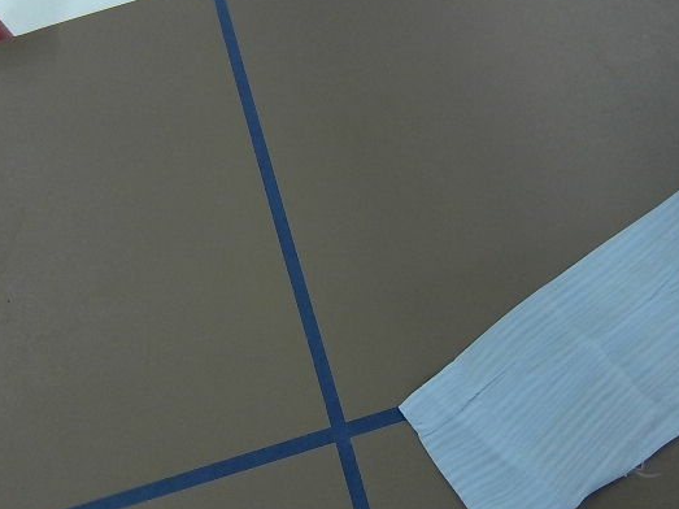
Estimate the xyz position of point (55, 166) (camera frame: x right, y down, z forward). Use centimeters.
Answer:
(-22.6, -7.0, 48.0)

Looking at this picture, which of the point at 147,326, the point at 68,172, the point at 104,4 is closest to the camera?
the point at 147,326

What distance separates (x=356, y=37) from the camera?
0.498 metres

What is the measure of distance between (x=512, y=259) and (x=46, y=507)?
1.167ft

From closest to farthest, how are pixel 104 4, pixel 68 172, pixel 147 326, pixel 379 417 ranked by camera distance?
pixel 379 417 → pixel 147 326 → pixel 68 172 → pixel 104 4

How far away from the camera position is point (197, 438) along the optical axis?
40.3 centimetres

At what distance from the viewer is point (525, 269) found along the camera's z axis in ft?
1.390

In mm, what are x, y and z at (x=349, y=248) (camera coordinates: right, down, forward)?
(8, -4, 438)

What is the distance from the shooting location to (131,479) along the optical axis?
0.398 meters

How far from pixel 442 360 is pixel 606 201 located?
167 mm

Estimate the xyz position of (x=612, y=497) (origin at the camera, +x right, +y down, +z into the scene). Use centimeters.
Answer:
(16.9, 15.1, 37.3)

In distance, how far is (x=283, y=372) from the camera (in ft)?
1.355

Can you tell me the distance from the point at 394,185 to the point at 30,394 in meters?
0.298

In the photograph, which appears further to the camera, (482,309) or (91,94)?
(91,94)

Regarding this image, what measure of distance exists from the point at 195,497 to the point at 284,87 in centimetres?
31.2

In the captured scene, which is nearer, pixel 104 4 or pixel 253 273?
pixel 253 273

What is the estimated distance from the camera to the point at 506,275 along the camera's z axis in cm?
42.3

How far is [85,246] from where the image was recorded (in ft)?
1.493

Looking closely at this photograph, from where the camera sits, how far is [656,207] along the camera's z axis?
1.415ft

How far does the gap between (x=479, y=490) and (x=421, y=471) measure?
0.037 metres

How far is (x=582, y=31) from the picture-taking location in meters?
0.483

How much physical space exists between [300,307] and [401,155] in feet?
0.457
